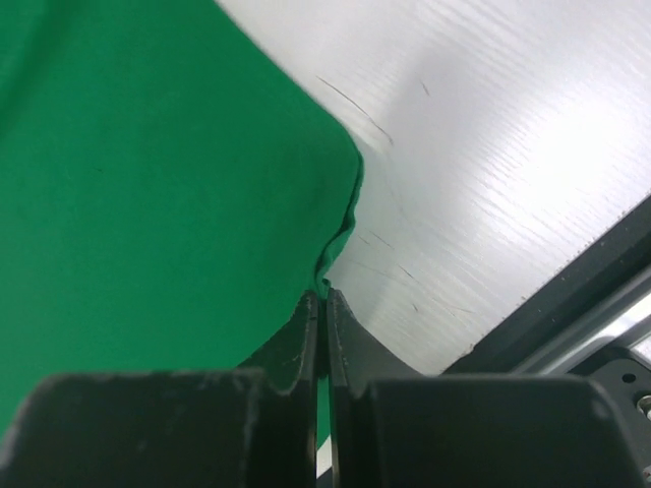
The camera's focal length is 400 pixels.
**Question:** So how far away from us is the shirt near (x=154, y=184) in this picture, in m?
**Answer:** 0.237m

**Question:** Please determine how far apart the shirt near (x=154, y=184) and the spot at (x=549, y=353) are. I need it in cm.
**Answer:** 25.4cm

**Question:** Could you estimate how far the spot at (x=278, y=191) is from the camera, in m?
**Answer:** 0.219m

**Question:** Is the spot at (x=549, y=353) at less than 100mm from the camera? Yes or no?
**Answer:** no

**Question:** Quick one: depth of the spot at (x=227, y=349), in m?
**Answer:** 0.277m

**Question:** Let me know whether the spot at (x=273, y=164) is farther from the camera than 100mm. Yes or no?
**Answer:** yes

